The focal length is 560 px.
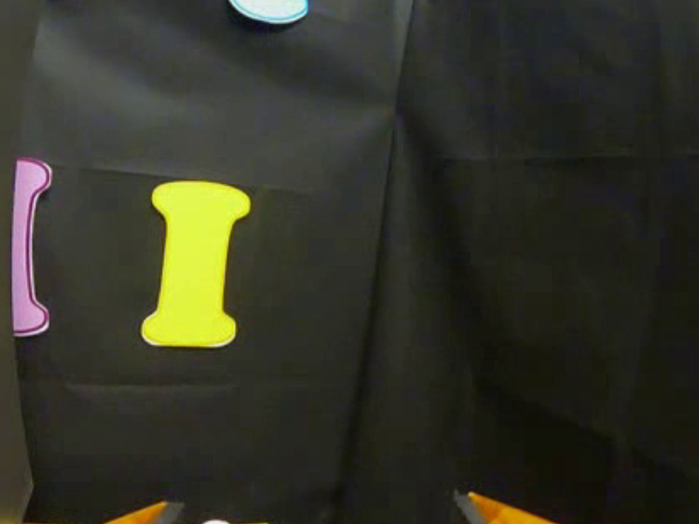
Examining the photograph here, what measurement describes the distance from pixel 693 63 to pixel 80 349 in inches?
37.34

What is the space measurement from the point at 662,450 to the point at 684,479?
47 mm

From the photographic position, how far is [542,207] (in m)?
0.685

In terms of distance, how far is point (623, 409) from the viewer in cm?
54.7

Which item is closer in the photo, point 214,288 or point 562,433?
point 562,433

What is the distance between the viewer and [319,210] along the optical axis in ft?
3.025

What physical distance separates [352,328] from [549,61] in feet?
2.020

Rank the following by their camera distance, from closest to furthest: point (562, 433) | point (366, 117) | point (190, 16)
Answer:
point (562, 433)
point (190, 16)
point (366, 117)

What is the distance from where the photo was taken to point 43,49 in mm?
675

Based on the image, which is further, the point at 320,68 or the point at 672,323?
the point at 320,68

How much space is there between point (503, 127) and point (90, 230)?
64.0 cm

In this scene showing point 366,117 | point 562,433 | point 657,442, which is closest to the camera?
point 657,442

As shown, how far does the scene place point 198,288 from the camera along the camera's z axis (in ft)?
2.763

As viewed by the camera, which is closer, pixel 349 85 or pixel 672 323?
pixel 672 323

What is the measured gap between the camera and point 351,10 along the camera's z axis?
0.912 meters

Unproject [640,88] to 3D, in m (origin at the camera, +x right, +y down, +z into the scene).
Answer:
(0.350, -0.232, 0.548)

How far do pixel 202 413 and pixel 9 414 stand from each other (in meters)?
0.391

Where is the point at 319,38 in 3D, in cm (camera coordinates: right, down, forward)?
(-4.8, -45.4, 88.8)

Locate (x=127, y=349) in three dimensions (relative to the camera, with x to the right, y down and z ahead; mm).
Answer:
(-351, 158, 798)

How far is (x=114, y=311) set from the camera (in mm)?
782

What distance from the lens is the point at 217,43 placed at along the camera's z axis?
805 millimetres

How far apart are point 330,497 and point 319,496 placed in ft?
0.101

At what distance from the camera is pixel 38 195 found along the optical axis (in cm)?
70.0
